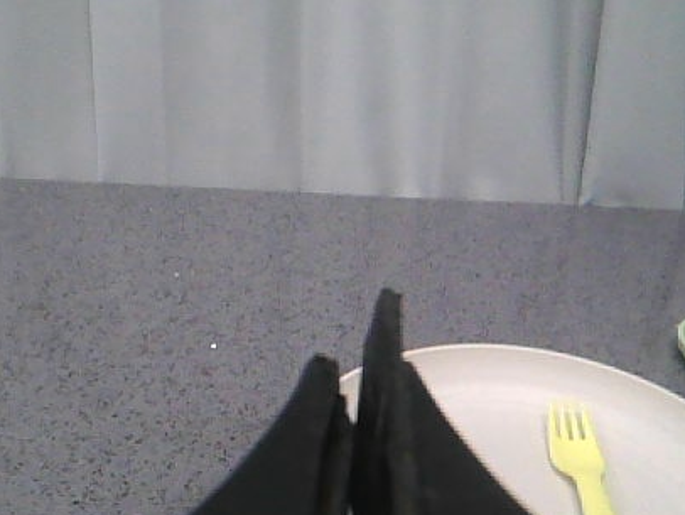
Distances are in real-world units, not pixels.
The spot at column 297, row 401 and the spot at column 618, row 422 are 0.36 m apart.
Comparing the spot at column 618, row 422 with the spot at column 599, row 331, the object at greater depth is the spot at column 599, row 331.
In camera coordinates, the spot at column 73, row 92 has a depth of 0.73 m.
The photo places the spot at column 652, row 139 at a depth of 0.75 m.
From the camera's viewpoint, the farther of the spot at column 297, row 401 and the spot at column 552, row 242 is the spot at column 552, row 242.
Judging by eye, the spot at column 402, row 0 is 0.70 m from the camera.
